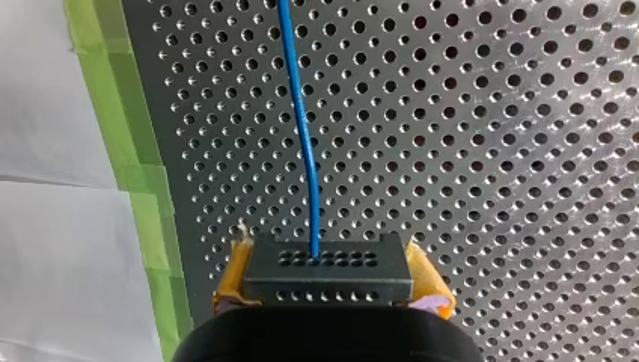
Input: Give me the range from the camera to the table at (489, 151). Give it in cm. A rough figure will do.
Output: Depth: 32 cm.
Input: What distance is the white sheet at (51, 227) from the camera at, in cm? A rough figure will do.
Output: It's about 45 cm away.
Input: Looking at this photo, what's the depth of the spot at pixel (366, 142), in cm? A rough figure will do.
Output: Looks like 34 cm.
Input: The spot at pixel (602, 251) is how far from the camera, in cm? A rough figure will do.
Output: That's 34 cm.
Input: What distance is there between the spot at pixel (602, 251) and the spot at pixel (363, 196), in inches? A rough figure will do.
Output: ~7 in
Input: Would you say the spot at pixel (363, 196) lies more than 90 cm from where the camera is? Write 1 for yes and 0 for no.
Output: 0
